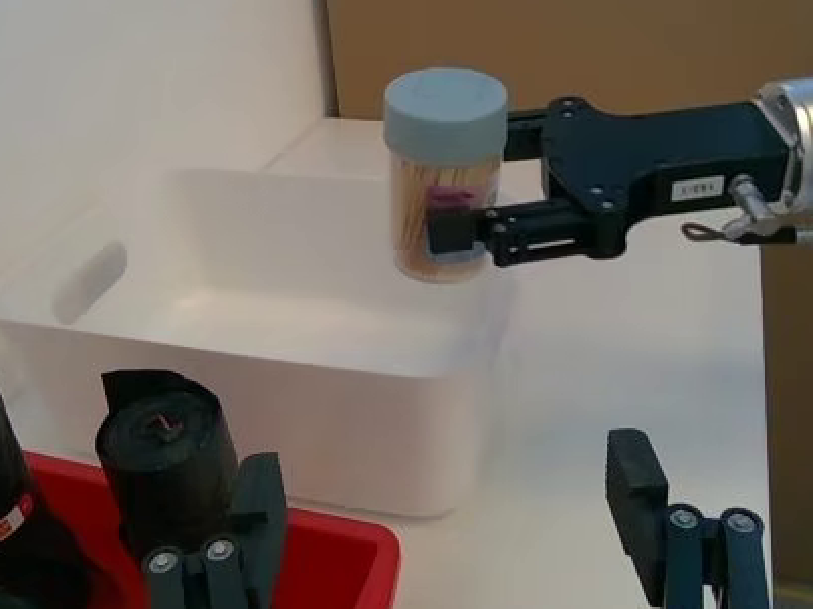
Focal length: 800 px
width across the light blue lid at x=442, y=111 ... 0.049 m
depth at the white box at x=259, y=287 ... 0.623 m
